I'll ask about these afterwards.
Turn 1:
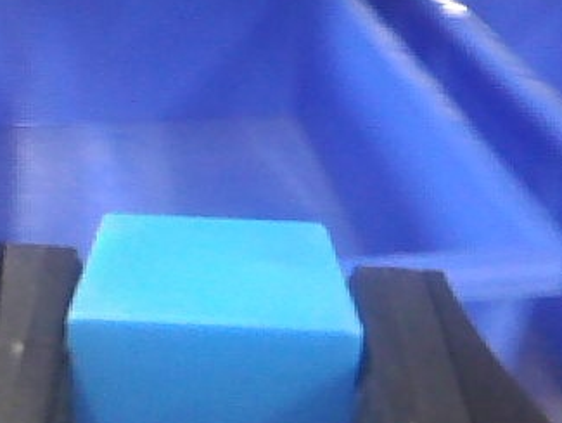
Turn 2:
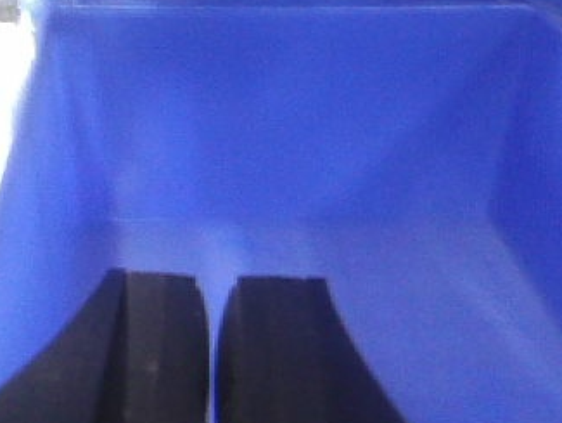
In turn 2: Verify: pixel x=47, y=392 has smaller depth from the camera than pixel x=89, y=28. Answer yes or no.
yes
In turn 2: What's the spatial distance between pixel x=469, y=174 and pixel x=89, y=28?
around 11.5 inches
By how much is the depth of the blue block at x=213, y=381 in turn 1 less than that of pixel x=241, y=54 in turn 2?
18.4 inches
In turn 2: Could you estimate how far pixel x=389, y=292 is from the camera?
around 23.0 inches
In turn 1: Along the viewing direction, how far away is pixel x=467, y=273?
around 17.6 inches
